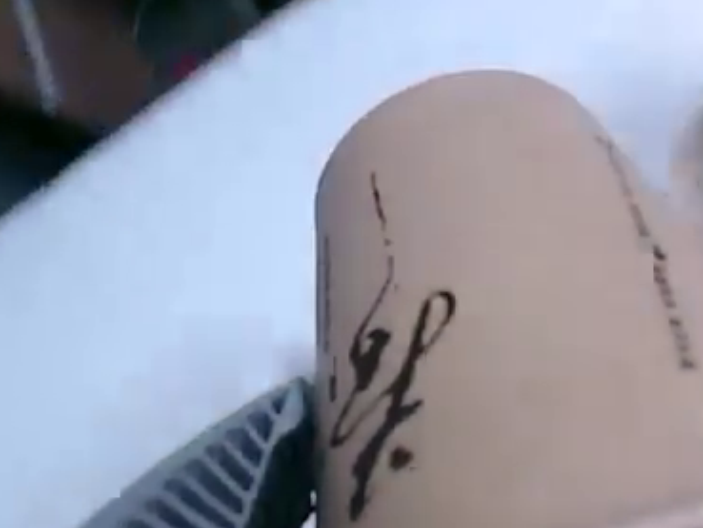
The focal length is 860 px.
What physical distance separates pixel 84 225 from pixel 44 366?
77mm

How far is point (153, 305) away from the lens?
43.2 centimetres

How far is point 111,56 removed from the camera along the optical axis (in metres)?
1.294

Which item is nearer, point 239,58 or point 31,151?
point 239,58

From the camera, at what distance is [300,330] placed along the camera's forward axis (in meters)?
0.394

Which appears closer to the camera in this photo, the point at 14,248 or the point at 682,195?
the point at 682,195

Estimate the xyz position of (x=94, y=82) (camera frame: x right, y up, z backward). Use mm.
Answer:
(-362, 255, -1217)

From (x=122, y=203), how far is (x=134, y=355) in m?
0.085

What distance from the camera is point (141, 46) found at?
139.9cm

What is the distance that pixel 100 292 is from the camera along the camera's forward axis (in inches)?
17.67

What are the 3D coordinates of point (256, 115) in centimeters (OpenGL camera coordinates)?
(-4.9, 7.6, -43.9)

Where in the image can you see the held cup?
[555,370]

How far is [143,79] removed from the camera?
1.356 m

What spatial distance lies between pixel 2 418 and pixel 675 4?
38.1 centimetres

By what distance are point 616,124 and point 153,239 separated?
0.767ft

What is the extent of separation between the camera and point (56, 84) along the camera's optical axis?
1.134 meters

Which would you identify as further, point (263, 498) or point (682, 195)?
point (682, 195)

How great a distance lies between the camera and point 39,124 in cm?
110.5
